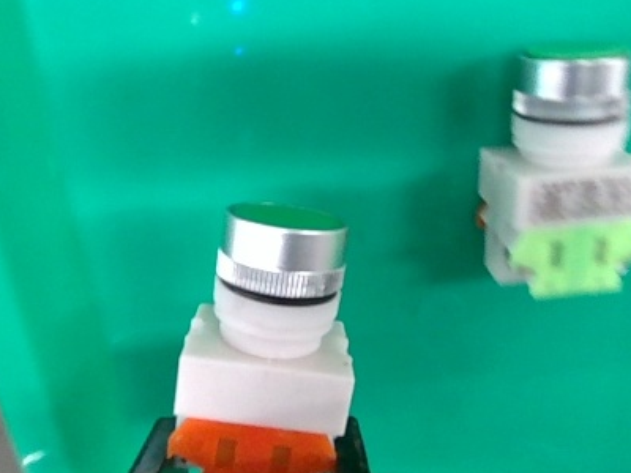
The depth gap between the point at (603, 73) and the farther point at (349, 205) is 33 mm.
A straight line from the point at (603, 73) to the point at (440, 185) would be 52 mm long.
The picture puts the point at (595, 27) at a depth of 167 mm.
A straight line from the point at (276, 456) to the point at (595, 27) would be 138 mm long.
